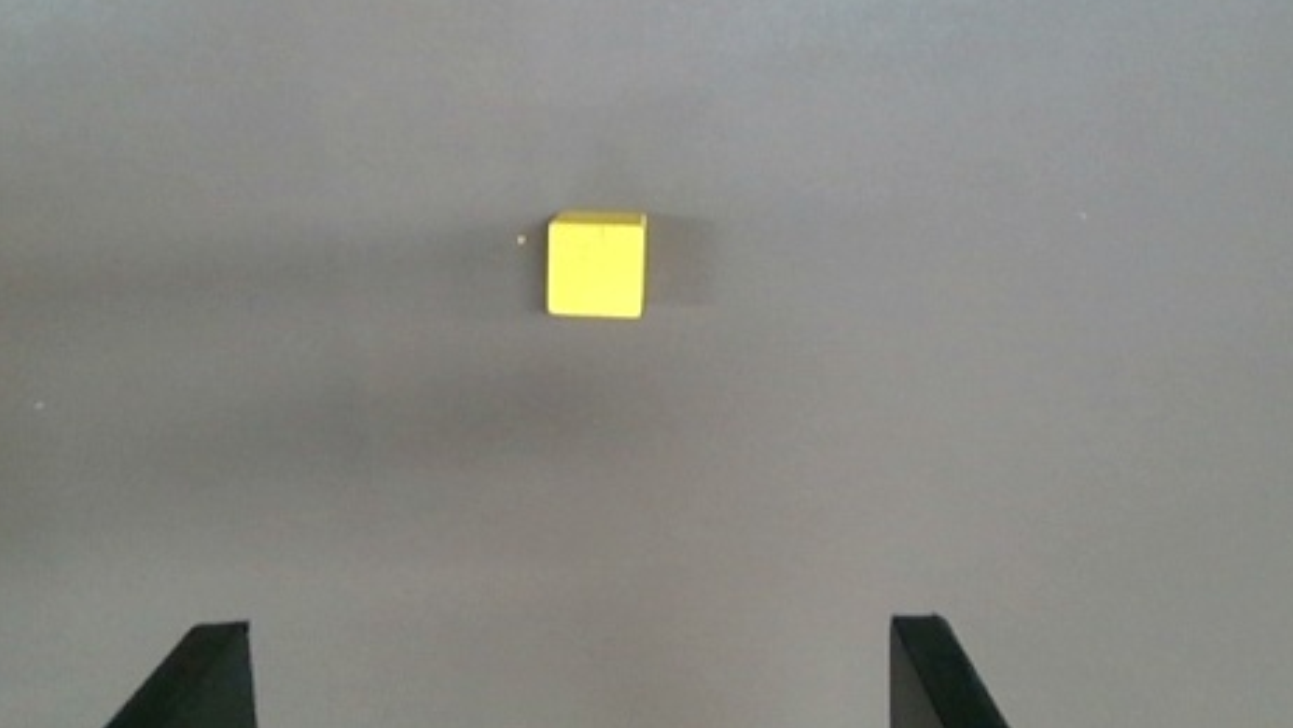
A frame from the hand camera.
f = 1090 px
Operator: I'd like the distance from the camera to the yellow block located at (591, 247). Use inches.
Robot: 22.2
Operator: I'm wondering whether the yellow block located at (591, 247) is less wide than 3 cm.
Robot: no
